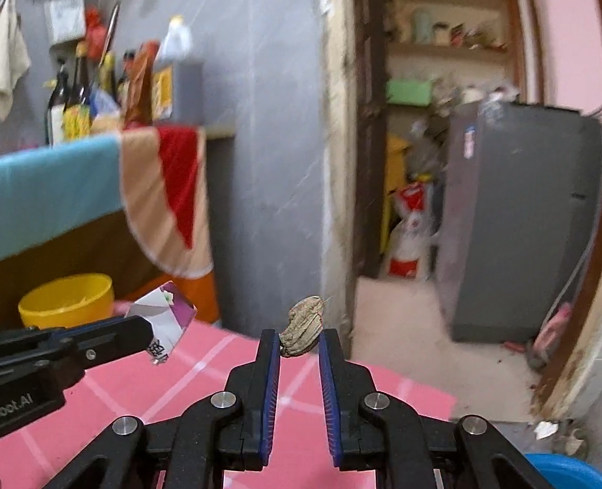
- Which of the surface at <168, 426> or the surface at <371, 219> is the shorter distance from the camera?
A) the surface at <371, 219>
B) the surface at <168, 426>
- B) the surface at <168, 426>
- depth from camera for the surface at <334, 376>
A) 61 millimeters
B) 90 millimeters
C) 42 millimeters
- B) 90 millimeters
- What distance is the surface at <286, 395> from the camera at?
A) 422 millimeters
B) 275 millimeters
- B) 275 millimeters
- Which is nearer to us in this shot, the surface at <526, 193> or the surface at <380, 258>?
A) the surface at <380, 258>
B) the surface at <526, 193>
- B) the surface at <526, 193>
